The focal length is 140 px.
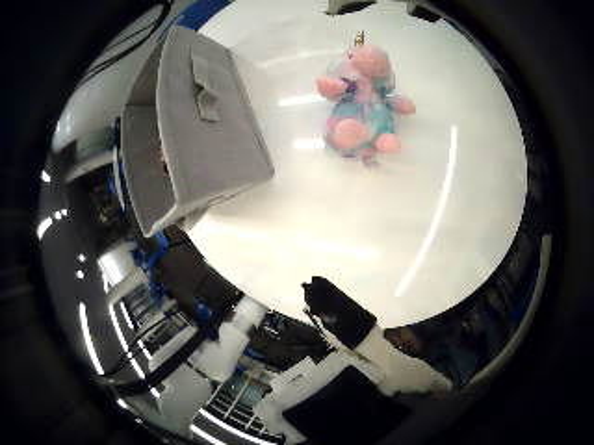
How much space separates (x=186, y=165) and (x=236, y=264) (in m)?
0.321

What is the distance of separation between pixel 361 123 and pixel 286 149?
127 mm

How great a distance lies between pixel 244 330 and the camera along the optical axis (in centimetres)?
31.9

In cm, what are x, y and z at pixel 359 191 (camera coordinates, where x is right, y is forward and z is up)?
(9.4, 19.1, 4.1)

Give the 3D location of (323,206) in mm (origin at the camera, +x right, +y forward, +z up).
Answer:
(46, 219, 21)

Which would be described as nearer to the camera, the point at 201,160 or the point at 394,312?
the point at 201,160

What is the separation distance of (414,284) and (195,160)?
0.385 m

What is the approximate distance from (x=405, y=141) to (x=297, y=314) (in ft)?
1.493

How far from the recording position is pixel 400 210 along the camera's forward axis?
17.7 cm

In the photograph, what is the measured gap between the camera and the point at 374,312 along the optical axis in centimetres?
26.1

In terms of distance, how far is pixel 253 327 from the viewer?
1.147ft

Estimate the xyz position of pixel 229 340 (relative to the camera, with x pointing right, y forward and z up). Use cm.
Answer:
(-18.0, 28.3, -33.1)

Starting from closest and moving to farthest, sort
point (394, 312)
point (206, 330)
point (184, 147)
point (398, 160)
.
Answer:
point (184, 147)
point (398, 160)
point (394, 312)
point (206, 330)

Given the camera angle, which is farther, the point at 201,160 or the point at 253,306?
the point at 253,306

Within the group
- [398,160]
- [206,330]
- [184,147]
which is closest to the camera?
[184,147]

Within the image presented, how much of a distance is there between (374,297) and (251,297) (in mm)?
355

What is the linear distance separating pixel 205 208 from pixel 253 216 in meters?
0.105

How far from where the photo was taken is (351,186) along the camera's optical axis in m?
0.193

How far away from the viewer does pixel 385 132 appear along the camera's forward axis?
11.1cm

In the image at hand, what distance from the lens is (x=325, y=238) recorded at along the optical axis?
237 millimetres

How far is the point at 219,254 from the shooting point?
372 mm

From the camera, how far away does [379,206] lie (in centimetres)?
18.8

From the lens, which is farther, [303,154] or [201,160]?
[303,154]
